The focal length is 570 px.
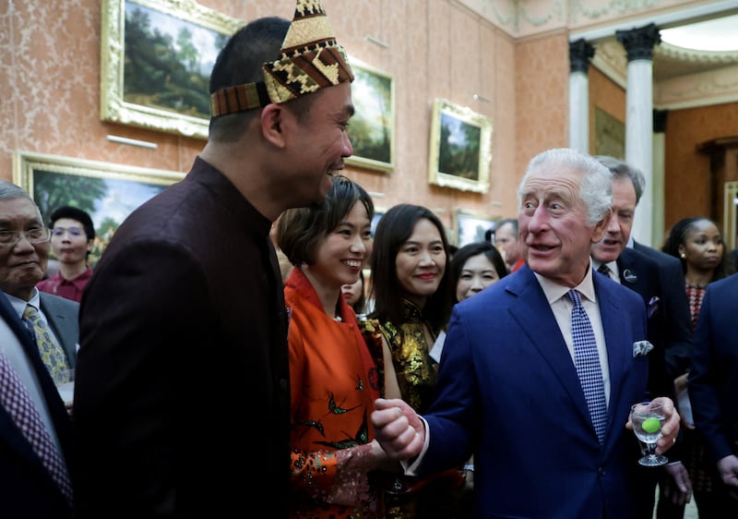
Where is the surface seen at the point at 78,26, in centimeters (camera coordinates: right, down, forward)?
(-262, -210, 514)

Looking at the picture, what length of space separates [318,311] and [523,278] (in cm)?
76

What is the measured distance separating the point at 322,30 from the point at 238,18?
6062 millimetres

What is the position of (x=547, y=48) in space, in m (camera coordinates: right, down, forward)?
(3.65, -4.31, 11.66)

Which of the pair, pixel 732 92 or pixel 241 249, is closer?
pixel 241 249

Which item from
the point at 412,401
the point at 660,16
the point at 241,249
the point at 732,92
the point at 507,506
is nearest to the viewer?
the point at 241,249

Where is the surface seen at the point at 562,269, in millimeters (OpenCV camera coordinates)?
(681, 34, 2008)

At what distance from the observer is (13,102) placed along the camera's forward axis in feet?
15.5

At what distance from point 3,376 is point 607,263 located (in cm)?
290

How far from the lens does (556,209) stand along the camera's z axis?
80.5 inches

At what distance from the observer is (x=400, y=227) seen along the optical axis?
295 centimetres

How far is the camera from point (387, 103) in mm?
8664

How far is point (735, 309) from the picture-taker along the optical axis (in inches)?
107

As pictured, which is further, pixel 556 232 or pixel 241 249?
pixel 556 232

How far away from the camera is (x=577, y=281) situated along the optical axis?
2.07 meters

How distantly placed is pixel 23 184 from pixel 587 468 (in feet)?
15.7

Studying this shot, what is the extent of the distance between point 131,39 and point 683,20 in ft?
31.9

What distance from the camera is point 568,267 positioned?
6.63 ft

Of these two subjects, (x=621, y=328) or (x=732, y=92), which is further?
(x=732, y=92)

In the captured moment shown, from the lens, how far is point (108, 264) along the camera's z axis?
0.97m

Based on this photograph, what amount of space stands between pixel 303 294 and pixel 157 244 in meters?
1.19

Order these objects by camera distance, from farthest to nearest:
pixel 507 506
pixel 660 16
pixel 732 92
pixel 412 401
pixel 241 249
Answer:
pixel 732 92
pixel 660 16
pixel 412 401
pixel 507 506
pixel 241 249

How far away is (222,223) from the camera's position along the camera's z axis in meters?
1.15
